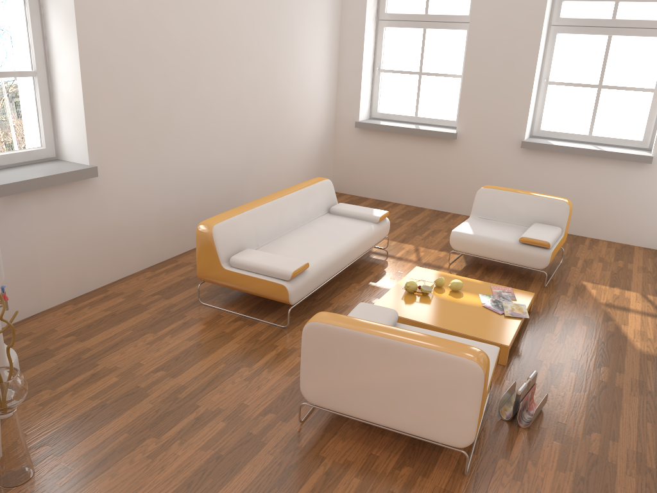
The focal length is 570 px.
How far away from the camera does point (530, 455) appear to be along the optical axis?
293 cm

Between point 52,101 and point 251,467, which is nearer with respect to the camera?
point 251,467

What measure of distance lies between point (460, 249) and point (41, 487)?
388 cm

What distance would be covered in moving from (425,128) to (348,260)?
2981 millimetres

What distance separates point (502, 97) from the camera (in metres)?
6.53

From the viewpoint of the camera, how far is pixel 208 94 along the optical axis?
528 centimetres

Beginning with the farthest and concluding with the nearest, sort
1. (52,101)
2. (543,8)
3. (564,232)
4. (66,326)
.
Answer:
(543,8)
(564,232)
(52,101)
(66,326)

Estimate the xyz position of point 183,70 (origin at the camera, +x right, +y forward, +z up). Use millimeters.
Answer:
(-1260, 4931, 1521)

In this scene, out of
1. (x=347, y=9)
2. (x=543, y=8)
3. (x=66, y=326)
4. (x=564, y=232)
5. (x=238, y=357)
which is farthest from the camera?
(x=347, y=9)

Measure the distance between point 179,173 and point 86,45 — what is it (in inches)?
55.3

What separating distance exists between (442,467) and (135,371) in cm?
189

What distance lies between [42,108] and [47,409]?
2.27 m

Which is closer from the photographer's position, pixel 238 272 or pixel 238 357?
pixel 238 357

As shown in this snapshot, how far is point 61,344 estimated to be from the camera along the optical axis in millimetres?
3738

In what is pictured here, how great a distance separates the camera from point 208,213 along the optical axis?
18.5 ft

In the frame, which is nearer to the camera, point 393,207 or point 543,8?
point 543,8

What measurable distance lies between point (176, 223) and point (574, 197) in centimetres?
439

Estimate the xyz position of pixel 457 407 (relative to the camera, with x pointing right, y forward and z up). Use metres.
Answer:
(0.60, 2.63, -0.75)

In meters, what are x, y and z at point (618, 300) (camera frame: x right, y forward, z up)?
(2.48, 4.87, -0.46)

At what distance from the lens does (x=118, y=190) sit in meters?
4.56

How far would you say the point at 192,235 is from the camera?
549 centimetres

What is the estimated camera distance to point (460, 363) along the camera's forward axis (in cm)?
256

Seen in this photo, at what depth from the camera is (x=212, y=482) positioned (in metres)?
2.65
